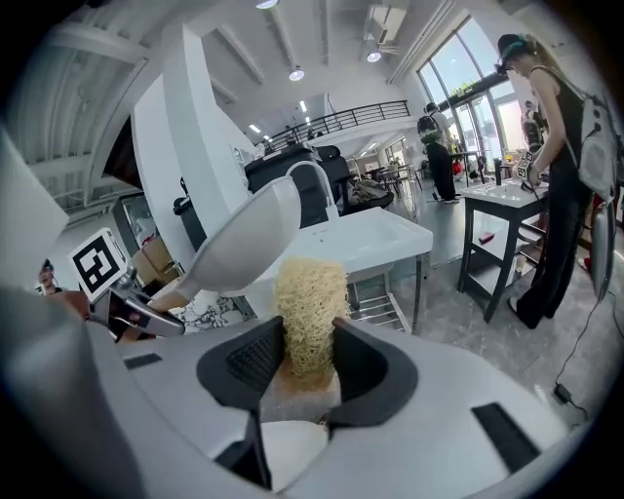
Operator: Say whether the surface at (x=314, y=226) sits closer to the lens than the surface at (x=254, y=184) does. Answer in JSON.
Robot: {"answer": true}
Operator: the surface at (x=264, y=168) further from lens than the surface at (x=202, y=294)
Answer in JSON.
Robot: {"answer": true}
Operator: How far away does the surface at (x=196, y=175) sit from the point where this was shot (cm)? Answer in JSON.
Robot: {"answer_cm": 59.2}
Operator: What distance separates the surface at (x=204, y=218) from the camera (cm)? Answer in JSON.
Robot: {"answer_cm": 67.2}
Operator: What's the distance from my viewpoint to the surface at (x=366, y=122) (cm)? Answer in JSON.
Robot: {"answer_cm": 473.5}
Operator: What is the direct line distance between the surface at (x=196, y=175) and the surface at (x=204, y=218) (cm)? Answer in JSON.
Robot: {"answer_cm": 22.6}
